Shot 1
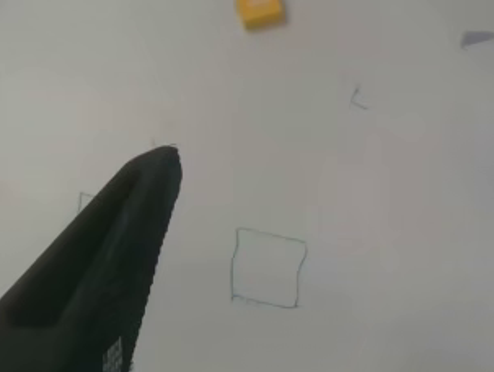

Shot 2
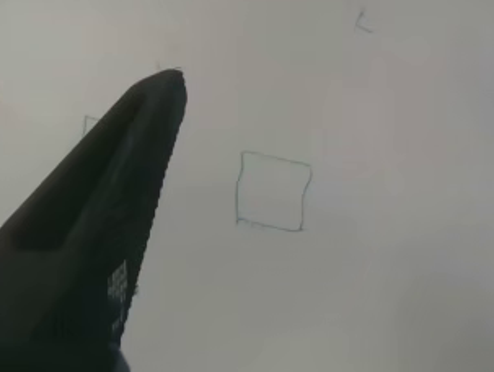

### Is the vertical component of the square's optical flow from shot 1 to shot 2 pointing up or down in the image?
Up

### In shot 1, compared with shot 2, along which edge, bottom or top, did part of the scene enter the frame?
Top

